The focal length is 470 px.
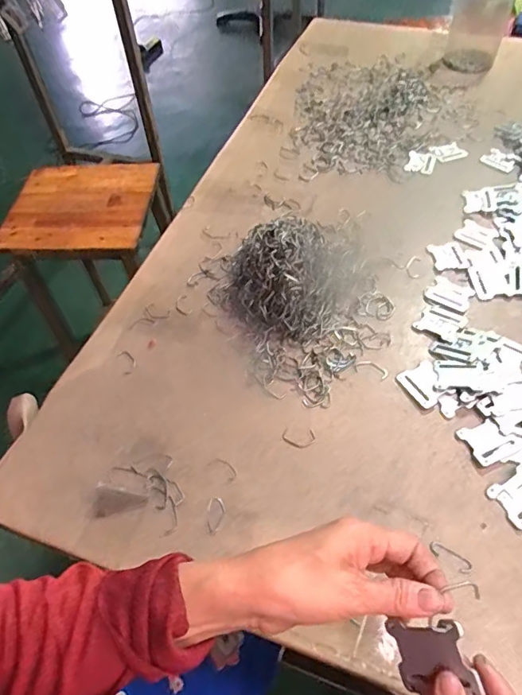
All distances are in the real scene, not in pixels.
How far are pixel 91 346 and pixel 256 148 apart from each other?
0.465m

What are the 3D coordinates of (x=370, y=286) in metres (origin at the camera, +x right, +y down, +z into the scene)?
(0.142, -0.079, 0.611)

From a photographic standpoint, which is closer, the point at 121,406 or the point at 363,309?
the point at 121,406

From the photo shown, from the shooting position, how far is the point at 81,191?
1.044 metres

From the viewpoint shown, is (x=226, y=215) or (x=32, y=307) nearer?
(x=226, y=215)

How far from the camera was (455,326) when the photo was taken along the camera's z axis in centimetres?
56.5

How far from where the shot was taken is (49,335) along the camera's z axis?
5.335 ft

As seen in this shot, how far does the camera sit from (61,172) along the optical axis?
107.1 cm

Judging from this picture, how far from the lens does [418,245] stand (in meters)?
0.651

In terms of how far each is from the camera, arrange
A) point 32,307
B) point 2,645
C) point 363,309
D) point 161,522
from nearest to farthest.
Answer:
1. point 2,645
2. point 161,522
3. point 363,309
4. point 32,307

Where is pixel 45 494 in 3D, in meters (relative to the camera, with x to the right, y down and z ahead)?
(-0.215, 0.146, 0.471)

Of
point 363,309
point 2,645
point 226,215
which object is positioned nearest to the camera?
point 2,645

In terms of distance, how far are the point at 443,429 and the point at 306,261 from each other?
23.9cm

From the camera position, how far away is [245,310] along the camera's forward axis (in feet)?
1.923

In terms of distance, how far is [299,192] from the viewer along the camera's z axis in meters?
0.736

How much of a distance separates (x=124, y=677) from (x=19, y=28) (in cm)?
136.1

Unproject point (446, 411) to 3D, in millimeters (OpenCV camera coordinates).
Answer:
(198, 68, 504)

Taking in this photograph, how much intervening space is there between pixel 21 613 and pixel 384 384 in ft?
1.283

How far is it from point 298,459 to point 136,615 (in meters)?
0.236

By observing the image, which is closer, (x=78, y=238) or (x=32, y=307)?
(x=78, y=238)

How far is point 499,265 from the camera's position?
61.9 centimetres

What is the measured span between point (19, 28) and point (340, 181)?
934mm

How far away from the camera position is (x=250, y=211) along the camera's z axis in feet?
2.357
